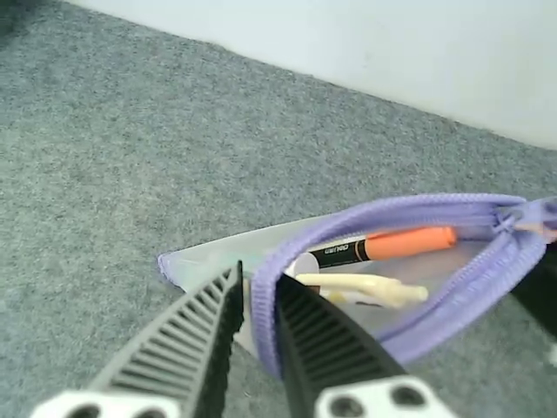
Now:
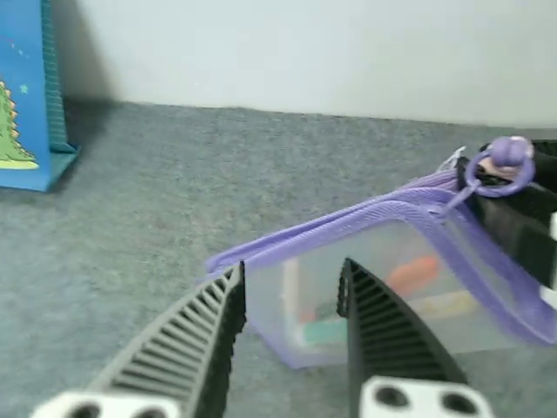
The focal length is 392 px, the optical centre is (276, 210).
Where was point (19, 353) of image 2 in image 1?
out of view
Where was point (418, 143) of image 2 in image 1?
[417, 138]
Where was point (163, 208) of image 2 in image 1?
[83, 153]
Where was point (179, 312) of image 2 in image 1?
on the gripper
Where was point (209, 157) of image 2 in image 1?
[161, 98]
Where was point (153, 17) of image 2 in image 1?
out of view
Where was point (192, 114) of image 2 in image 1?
[150, 37]
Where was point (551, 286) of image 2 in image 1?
out of view
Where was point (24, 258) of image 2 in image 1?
out of view
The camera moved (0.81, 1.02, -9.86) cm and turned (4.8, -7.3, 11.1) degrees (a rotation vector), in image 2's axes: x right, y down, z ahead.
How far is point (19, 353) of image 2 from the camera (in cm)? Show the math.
Match in image 1: out of view, so can't triangulate
Depth by eye ≈ 36.1 cm
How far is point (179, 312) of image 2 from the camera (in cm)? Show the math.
Match in image 1: it moves with the camera, so can't triangulate
Depth by eye ≈ 10.5 cm
